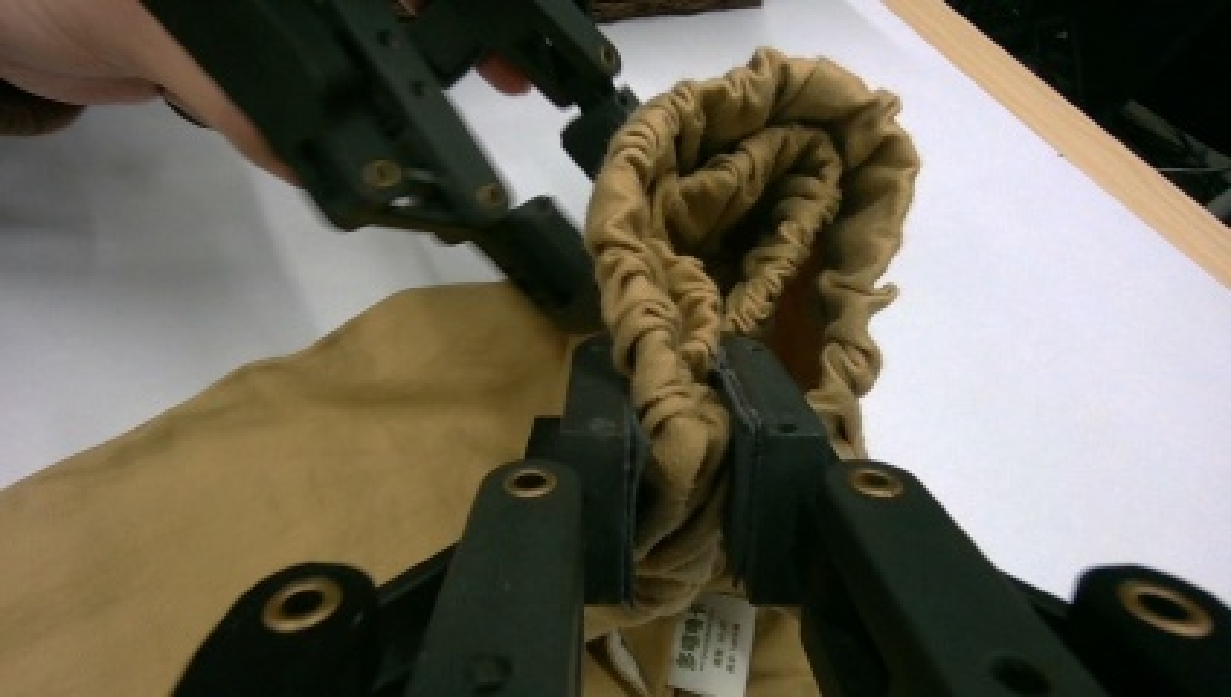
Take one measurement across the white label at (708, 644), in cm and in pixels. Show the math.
True span ≈ 1.8 cm
Endpoints: (674, 640), (749, 650)
Span in the image = √((749 - 674)² + (650 - 640)²) = 76 px
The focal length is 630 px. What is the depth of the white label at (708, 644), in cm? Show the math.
Distance from the camera = focal length × true span / span in the image = 630 × 1.8 / 76 = 14.9 cm
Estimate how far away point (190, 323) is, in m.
0.200
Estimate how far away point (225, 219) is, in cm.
22.4
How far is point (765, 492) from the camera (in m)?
0.076
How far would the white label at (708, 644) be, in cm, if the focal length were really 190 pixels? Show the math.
Distance from the camera = focal length × true span / span in the image = 190 × 1.8 / 76 = 4.5 cm
